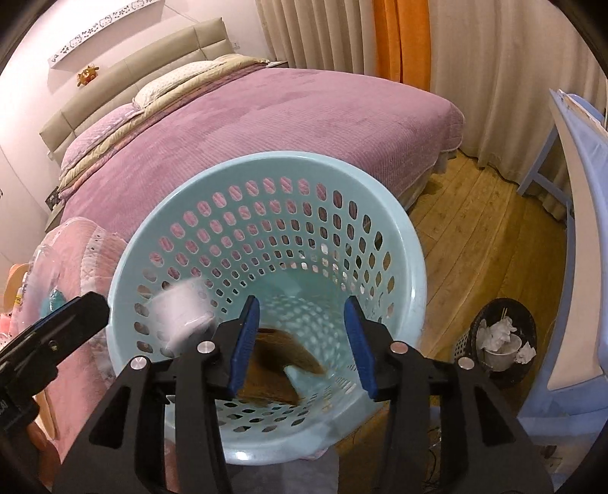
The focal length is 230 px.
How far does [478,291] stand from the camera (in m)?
0.739

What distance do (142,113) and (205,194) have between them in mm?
1455

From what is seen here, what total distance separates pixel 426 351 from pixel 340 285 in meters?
0.593

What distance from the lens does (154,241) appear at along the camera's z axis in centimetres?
21.6

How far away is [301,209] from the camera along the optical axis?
0.887 feet

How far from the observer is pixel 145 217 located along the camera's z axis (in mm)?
512

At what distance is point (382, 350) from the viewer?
3.04 inches

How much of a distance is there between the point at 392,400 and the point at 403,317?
2.58 inches

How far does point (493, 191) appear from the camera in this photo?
101.3 cm

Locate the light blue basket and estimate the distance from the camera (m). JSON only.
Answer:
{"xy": [412, 266], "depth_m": 0.135}

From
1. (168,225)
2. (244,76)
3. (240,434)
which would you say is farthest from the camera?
(244,76)

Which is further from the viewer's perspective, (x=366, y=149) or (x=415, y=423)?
(x=366, y=149)

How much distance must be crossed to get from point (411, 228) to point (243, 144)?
1.943ft

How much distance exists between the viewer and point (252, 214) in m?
0.285

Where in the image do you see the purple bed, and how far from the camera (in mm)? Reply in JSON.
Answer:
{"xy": [288, 125], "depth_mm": 633}

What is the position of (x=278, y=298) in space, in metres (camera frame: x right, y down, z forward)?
(-0.040, 0.081, 0.364)

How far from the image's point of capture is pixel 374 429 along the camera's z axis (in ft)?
1.775

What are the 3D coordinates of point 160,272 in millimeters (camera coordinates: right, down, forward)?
(-159, 28, 224)

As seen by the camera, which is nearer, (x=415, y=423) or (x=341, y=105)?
(x=415, y=423)

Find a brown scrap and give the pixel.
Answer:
(283,374)

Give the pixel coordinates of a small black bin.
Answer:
(504, 339)
